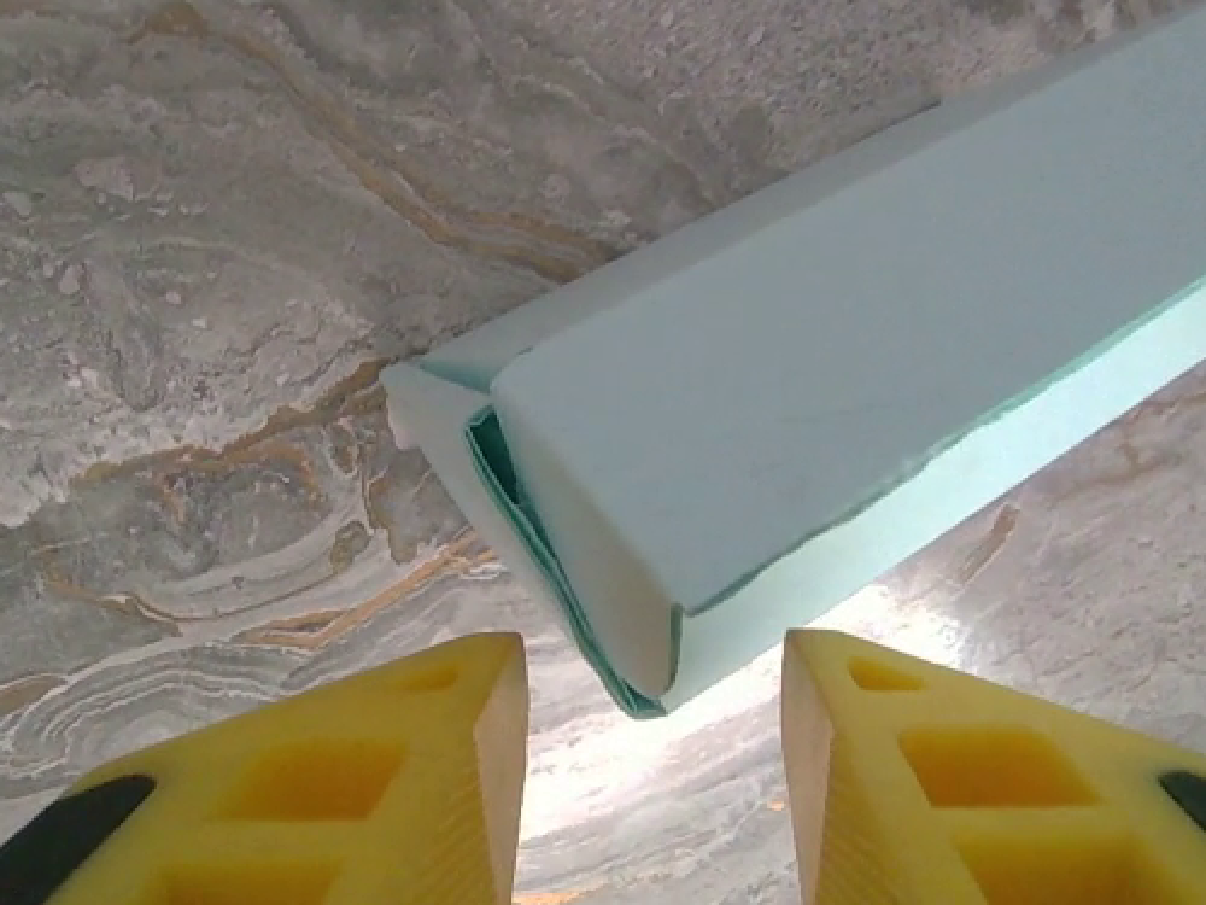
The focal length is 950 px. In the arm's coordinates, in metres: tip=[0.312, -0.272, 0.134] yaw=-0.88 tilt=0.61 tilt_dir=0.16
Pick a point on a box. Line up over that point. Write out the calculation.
Box: pixel (941, 355)
Going straight down, the gripper lands at: (652, 686)
Error right in the picture ~ 0.027 m
Error up in the picture ~ 0.032 m
Picture right, in the arm's axes = (cos(yaw), sin(yaw)) = (cos(-0.88), sin(-0.88)) = (0.637, -0.771)
Picture up, in the arm's axes = (-sin(yaw), cos(yaw)) = (0.771, 0.637)
Move = error right * picture right + error up * picture up = 0.027 * (0.637, -0.771) + 0.032 * (0.771, 0.637) = (0.042, 0.000) m
Target = tip + move = (0.312, -0.272) + (0.042, 0.000) = (0.354, -0.272) m
Length of the move = sqrt(0.042**2 + 0.000**2) = 0.042 m
Lined up before the move (within 0.02 m)? 0.042 >= 0.02, so no
